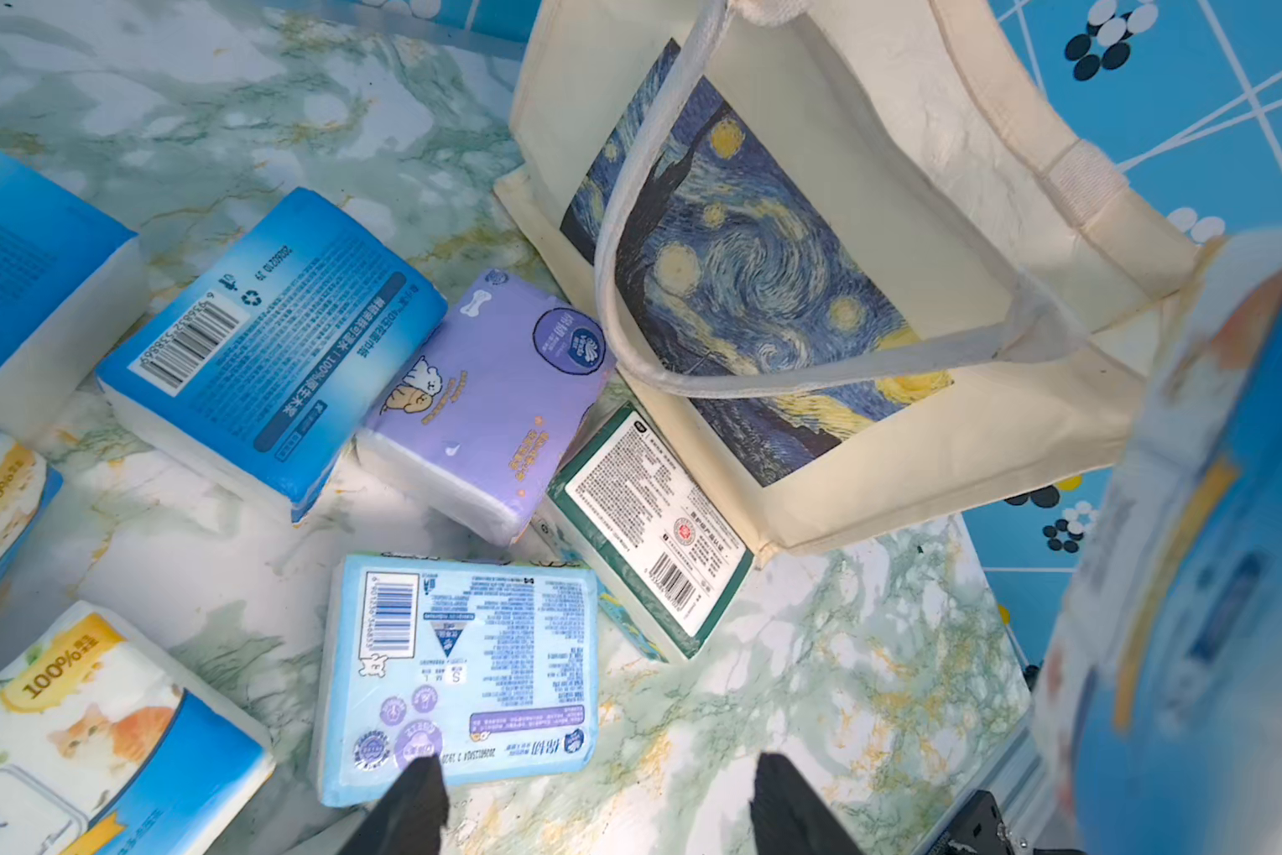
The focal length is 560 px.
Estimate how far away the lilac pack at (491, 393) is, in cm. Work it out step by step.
Actual size ≈ 13.8 cm
Opposite edges: (428, 502), (550, 295)
Size in pixels = √((550 − 428)² + (502 − 295)²) = 240 px
Depth = focal length × actual size ÷ size in pixels = 560 × 13.8 ÷ 240 = 32.2 cm
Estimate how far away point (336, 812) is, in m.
0.28
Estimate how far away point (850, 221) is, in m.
0.28
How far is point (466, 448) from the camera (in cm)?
29.4
